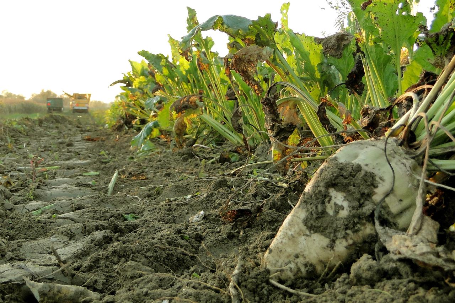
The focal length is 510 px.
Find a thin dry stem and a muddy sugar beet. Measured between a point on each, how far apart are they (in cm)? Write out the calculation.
Thin dry stem: at (290, 289), depth ≈ 56.4 cm
Muddy sugar beet: at (343, 209), depth ≈ 59.0 cm
Gap across the image ≈ 10.8 cm
Depth gap = 59.0 - 56.4 = 2.6 cm
Total distance = sqrt(gap across the image^2 + depth gap^2) = sqrt(10.8^2 + 2.6^2) = 11.1 cm
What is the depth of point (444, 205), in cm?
59.1
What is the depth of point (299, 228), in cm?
60.4
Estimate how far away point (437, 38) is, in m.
0.668
